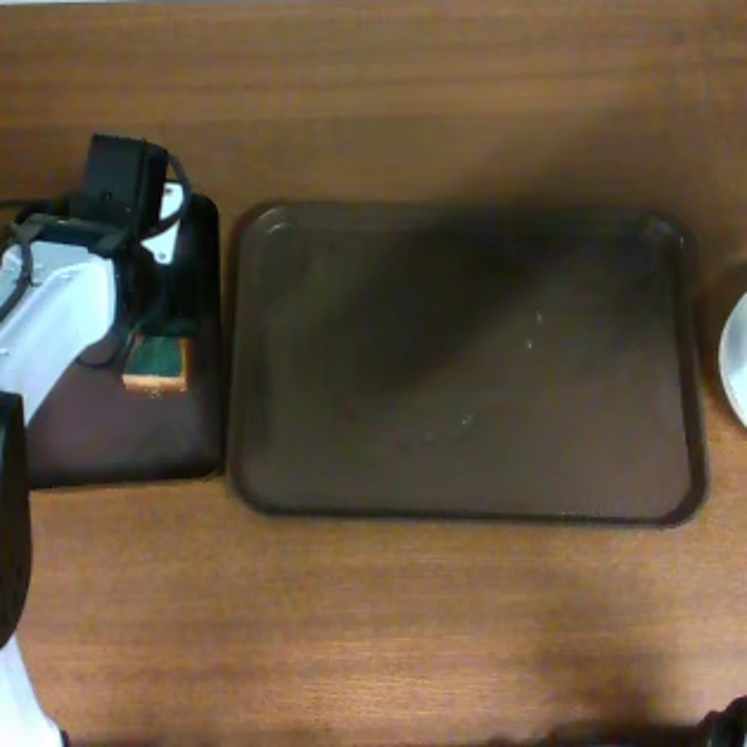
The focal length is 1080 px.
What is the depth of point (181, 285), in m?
0.86
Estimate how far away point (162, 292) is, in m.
0.83
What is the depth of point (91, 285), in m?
0.64
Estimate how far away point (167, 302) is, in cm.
86.0
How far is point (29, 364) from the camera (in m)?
0.56
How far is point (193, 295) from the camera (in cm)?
86.0
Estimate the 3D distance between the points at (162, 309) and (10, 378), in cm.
32.8
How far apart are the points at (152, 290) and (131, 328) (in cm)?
7.0
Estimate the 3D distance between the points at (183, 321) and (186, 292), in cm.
2.3
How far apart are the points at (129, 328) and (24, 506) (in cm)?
34.7
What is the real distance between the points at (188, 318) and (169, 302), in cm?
2.0
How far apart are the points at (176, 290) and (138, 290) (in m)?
0.15
